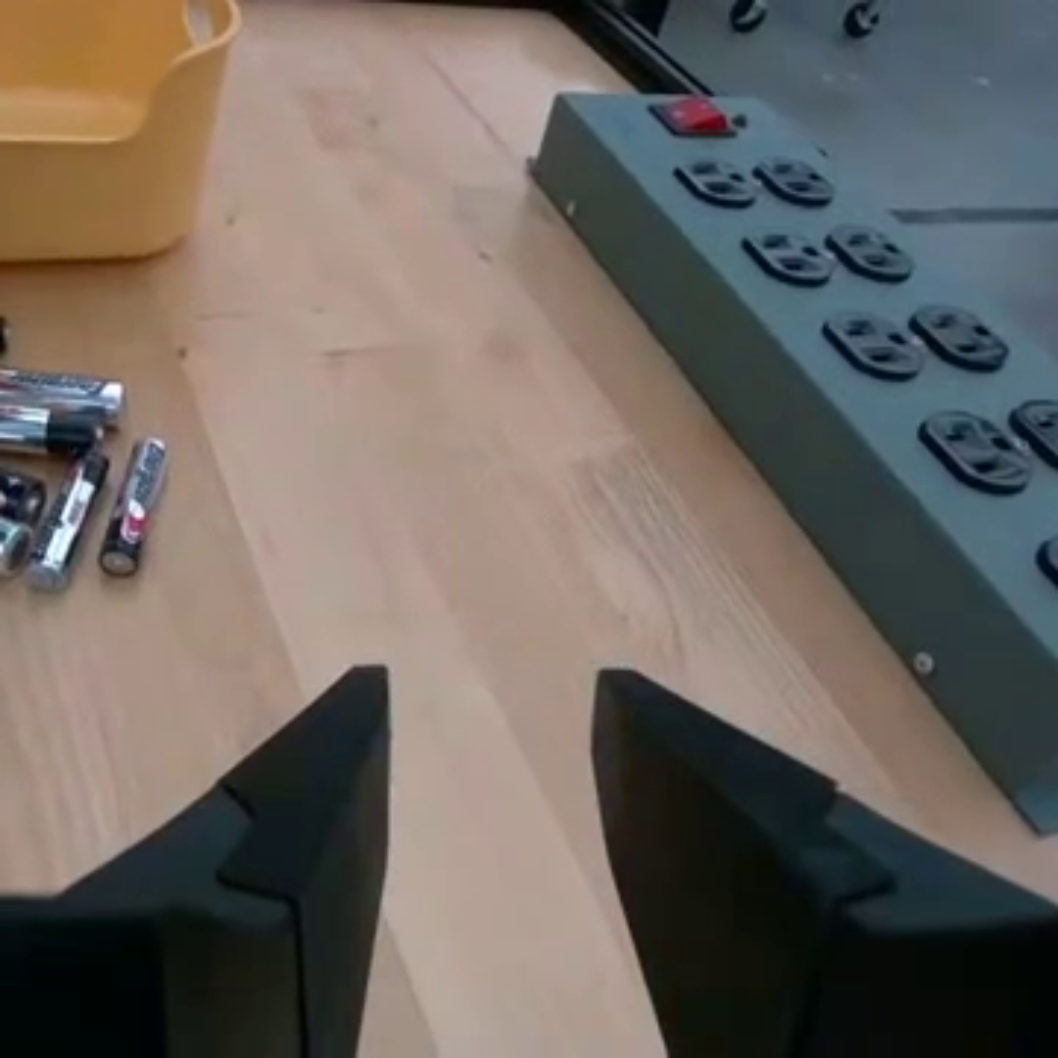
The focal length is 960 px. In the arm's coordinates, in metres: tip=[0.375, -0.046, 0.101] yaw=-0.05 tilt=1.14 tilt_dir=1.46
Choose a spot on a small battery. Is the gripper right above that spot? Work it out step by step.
Small battery: pixel (121, 553)
Going straight down, the gripper lands at: (382, 1015)
Error right in the image: about -0.070 m
Error up in the image: about 0.101 m
Image right, in the arm's axes = (cos(yaw), sin(yaw)) = (cos(-0.05), sin(-0.05)) = (0.999, -0.050)
Image up, in the arm's axes = (-sin(yaw), cos(yaw)) = (0.050, 0.999)
Move = error right * image right + error up * image up = -0.070 * (0.999, -0.050) + 0.101 * (0.050, 0.999) = (-0.065, 0.104) m
New position = tip + move = (0.375, -0.046) + (-0.065, 0.104) = (0.310, 0.058) m
Distance to move = sqrt((-0.065)^2 + 0.104^2) = 0.123 m
Lined up (within 0.02 m)? 0.123 >= 0.02, so no
